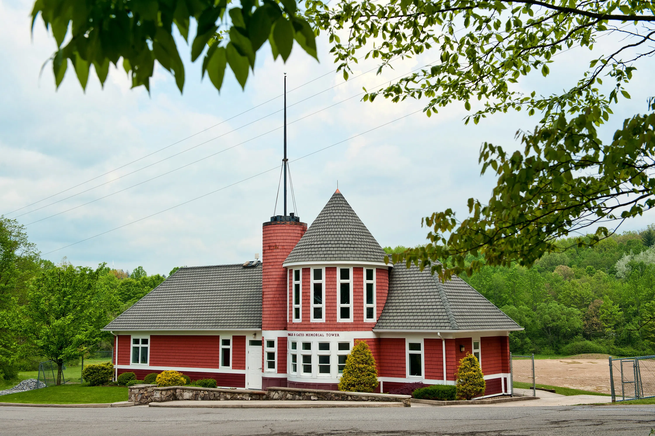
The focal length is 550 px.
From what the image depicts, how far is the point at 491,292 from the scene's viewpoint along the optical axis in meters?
71.8

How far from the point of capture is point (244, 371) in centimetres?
2636

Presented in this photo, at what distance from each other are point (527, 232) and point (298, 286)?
18.3 m

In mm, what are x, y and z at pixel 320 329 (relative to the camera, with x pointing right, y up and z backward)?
(-287, -4668, -23047)

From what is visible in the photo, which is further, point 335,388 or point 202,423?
point 335,388

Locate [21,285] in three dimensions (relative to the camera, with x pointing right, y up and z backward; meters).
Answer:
(-26.44, -5.78, -47.62)

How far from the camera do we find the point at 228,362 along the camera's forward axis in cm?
2706

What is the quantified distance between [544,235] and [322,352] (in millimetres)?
17733

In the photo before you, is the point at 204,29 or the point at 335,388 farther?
the point at 335,388

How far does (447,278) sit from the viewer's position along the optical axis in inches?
261

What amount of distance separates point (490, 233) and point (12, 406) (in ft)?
84.0

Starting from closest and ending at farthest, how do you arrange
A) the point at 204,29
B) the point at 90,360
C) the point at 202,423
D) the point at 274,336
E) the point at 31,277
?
the point at 204,29 → the point at 202,423 → the point at 274,336 → the point at 31,277 → the point at 90,360

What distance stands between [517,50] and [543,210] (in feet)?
9.39

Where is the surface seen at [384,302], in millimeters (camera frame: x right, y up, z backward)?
(2504, -3715, -24203)

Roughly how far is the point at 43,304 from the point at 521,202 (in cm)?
3072

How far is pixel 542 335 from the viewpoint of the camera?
65.6 metres

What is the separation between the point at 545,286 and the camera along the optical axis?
78.2 meters

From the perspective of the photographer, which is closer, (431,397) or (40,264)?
(431,397)

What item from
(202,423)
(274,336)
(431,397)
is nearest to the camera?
(202,423)

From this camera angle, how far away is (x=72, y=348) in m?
29.6

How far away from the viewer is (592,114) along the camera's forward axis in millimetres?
5605

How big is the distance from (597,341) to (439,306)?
49205mm

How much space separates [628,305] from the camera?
6638cm
